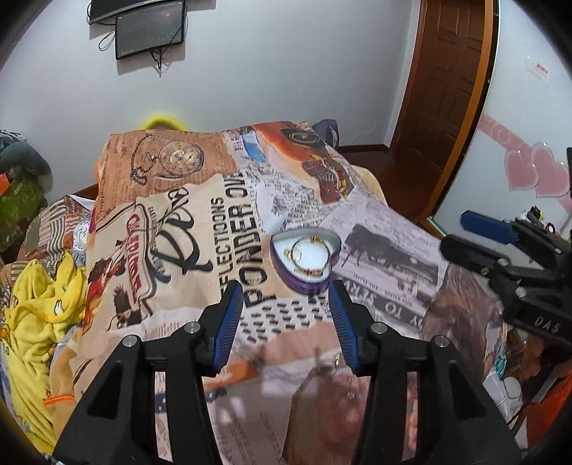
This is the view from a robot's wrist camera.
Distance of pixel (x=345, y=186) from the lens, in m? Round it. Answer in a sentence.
Along the camera's viewing axis, pixel (x=345, y=186) is 0.51 meters out.
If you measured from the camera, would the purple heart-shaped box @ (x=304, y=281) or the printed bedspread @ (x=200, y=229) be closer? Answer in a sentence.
Checking the purple heart-shaped box @ (x=304, y=281) against the printed bedspread @ (x=200, y=229), the one with less depth is the purple heart-shaped box.
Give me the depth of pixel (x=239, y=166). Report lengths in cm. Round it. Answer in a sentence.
Pixel (x=239, y=166) appears at a camera distance of 57 centimeters.
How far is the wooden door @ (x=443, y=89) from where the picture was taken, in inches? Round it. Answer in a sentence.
Relative to the camera, the wooden door @ (x=443, y=89) sits at a depth of 47 inches.
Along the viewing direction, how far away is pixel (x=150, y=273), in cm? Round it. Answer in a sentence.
Pixel (x=150, y=273) has a depth from the camera of 25 centimeters.
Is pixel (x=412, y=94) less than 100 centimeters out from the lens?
Nope.
